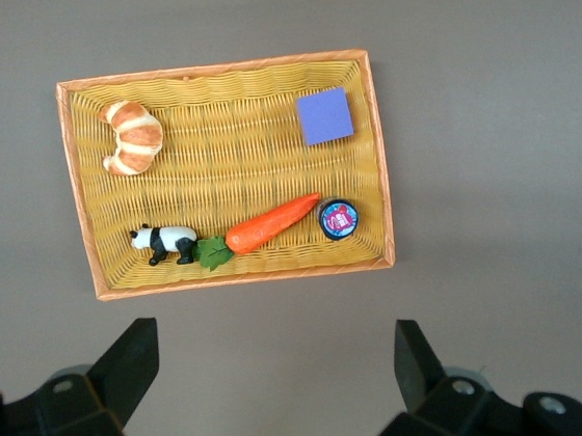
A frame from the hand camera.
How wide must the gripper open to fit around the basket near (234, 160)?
10.9 in.
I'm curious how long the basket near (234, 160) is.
15.5 in.
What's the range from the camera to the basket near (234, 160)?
22.4 in.
